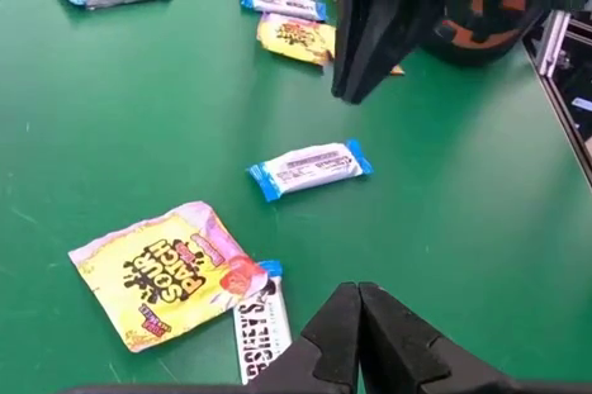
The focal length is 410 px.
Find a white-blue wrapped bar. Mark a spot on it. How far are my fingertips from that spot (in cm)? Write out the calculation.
Where the fingertips would meet: pixel (361, 303), depth ≈ 11.0 cm
White-blue wrapped bar: pixel (257, 332), depth ≈ 21.6 cm
Ahead = object depth - fingertip depth = 21.6 - 11.0 = 10.6 cm
Right of the fingertips ≈ -4.4 cm
Down from the fingertips ≈ 3.4 cm
Distance = sqrt(ahead^2 + right^2 + down^2) = sqrt(10.6^2 + (-4.4)^2 + 3.4^2) = 12.0 cm
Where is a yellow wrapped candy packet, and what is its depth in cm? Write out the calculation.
Position in the image: (162, 271)
Edge pixels: (100, 303), (237, 244)
Span in pixels = sqrt((237 - 100)^2 + (303 - 244)^2) = 149 px
Actual span ≈ 7.7 cm
Distance = focal length * actual span / span in pixels = 410 * 7.7 / 149 = 21.2 cm
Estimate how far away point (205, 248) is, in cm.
23.4
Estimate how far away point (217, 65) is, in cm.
35.1
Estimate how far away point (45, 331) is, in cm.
19.5
